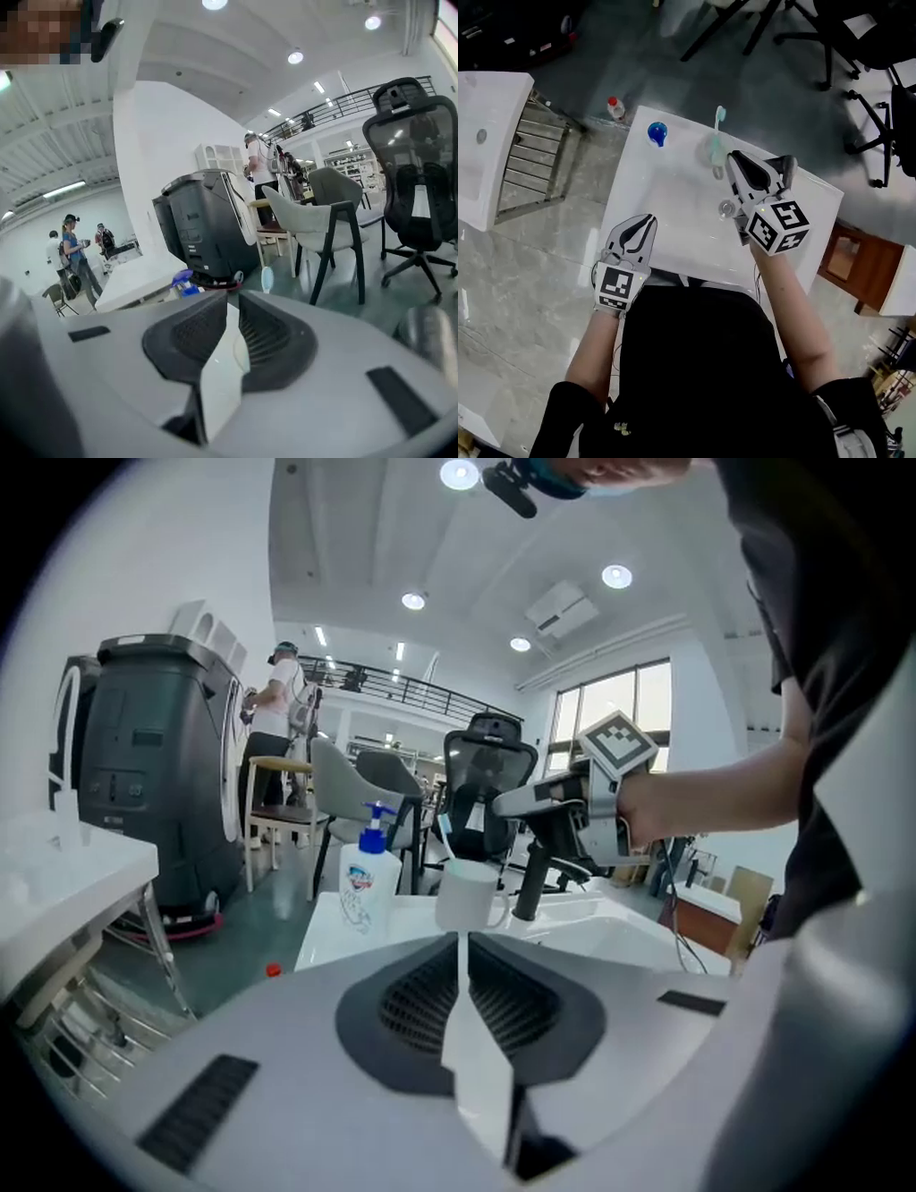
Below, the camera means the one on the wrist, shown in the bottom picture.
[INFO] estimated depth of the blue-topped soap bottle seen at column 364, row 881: 21.7 centimetres
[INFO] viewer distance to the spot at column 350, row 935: 22.9 centimetres
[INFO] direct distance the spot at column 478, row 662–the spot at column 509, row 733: 631.9 centimetres
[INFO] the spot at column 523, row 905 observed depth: 37.4 centimetres
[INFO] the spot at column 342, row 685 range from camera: 495.5 centimetres
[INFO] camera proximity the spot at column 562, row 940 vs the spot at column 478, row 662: the spot at column 562, row 940
